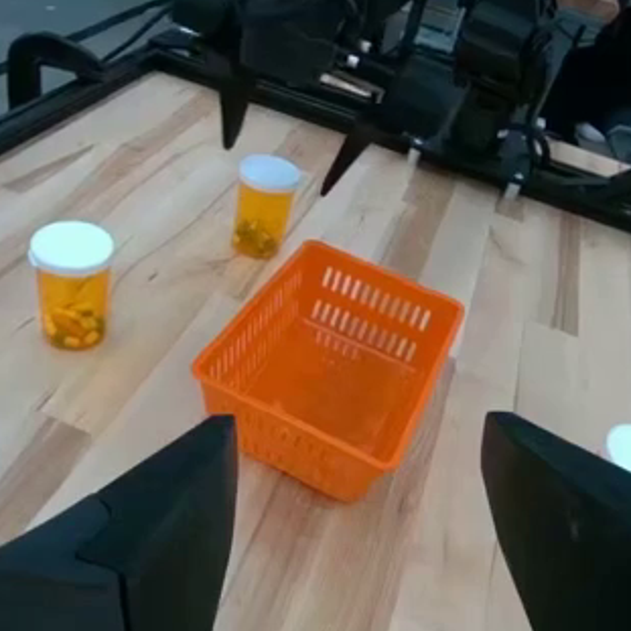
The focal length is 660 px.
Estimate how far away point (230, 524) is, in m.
0.10
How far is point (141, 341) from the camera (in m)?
0.41
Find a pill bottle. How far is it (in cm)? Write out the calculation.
Location: (69, 254)
Edge pixels: (71, 222), (71, 347)
Size in the image = 347 − 222 = 125 px
Physical size ≈ 7.5 cm
Depth = focal length × physical size / size in the image = 660 × 7.5 / 125 = 39.6 cm
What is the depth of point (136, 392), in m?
0.38
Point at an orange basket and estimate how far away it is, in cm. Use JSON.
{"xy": [317, 366], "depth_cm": 43.1}
